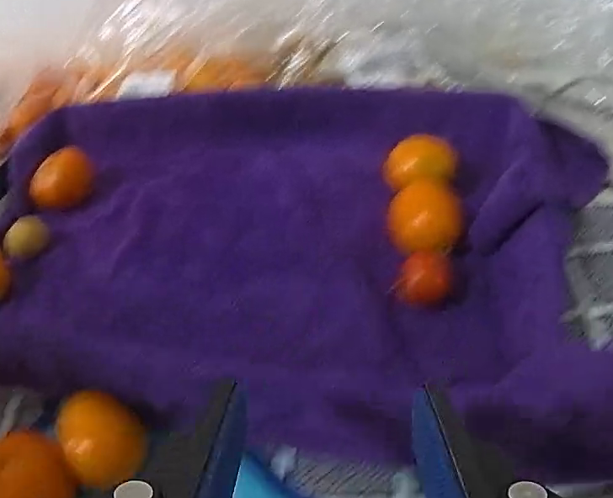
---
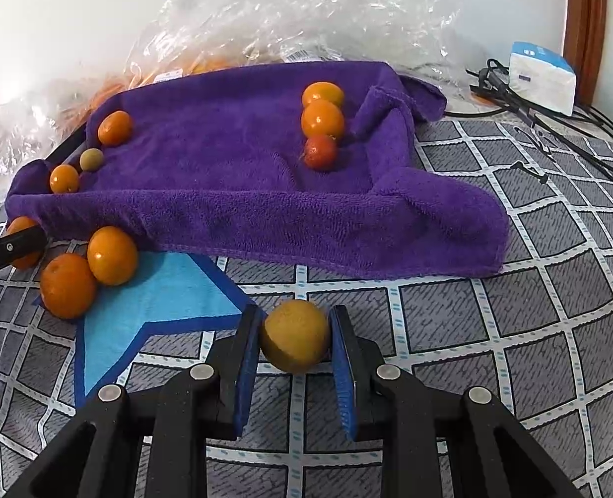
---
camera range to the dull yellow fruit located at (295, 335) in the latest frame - 4.1 inches
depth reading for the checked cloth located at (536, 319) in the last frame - 4.4 inches
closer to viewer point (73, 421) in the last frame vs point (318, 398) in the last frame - point (73, 421) in the last frame
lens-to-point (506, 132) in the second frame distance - 8.0 inches
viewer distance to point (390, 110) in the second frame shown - 7.0 inches
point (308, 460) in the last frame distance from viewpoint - 3.6 inches
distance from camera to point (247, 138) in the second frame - 8.9 inches
